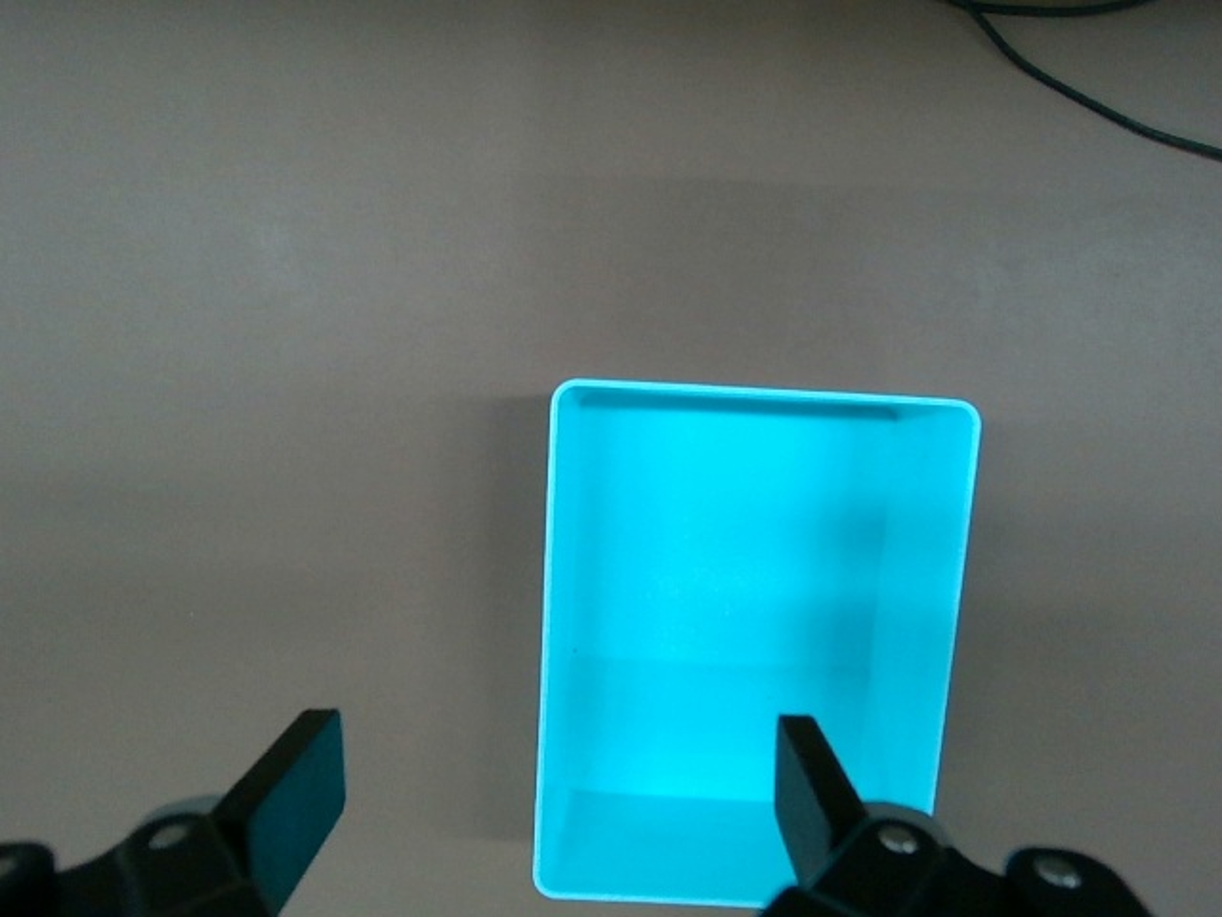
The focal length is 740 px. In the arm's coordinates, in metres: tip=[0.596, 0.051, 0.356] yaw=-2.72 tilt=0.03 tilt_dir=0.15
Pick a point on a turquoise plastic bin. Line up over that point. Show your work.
Turquoise plastic bin: at (757, 545)
Where the gripper would land: (608, 492)
Error right in the picture: about 0.104 m
Error up in the picture: about -0.039 m
Picture right, in the arm's axes = (cos(yaw), sin(yaw)) = (cos(-2.72), sin(-2.72)) = (-0.912, -0.409)
Picture up, in the arm's axes = (-sin(yaw), cos(yaw)) = (0.409, -0.912)
Move = error right * picture right + error up * picture up = 0.104 * (-0.912, -0.409) + (-0.039) * (0.409, -0.912) = (-0.111, -0.007) m
Target = tip + move = (0.596, 0.051) + (-0.111, -0.007) = (0.485, 0.044) m
Distance to move = sqrt((-0.111)^2 + (-0.007)^2) = 0.111 m
Lined up before the move (within 0.02 m)? 0.111 >= 0.02, so no
